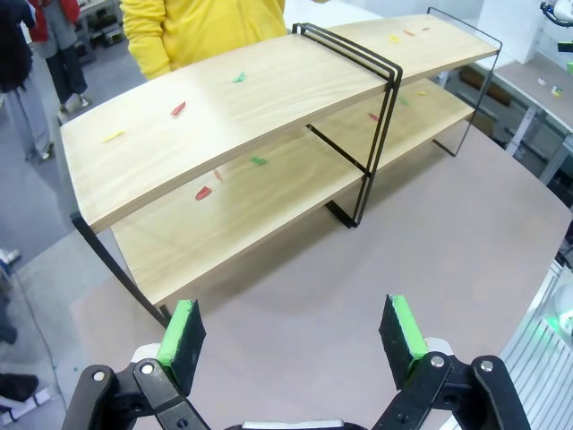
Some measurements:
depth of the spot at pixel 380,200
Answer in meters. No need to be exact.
I'd say 0.71 m.
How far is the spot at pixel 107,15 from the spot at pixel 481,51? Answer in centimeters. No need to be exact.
Looks like 418 cm.
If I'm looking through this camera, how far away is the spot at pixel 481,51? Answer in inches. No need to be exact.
Approximately 20 in.
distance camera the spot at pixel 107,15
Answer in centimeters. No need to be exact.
That's 299 cm.
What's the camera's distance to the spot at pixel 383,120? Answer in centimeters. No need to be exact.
Roughly 45 cm from the viewpoint.
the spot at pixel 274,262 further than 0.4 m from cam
Yes
